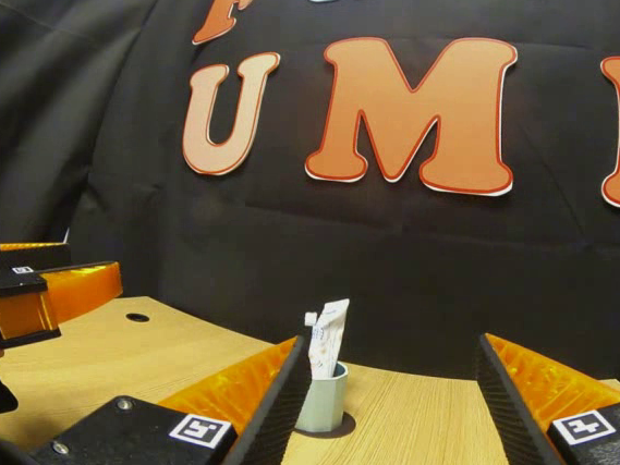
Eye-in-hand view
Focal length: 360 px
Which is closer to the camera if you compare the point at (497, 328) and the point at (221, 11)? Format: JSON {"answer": "point at (497, 328)"}
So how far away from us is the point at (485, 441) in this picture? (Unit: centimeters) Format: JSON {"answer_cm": 34.8}
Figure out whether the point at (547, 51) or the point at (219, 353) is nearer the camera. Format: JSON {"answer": "point at (547, 51)"}
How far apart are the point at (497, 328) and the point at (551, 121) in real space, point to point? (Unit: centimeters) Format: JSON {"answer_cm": 38.7}
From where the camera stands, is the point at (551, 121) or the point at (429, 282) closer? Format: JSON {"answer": "point at (551, 121)"}
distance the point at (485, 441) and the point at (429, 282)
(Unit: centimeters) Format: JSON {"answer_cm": 30.3}
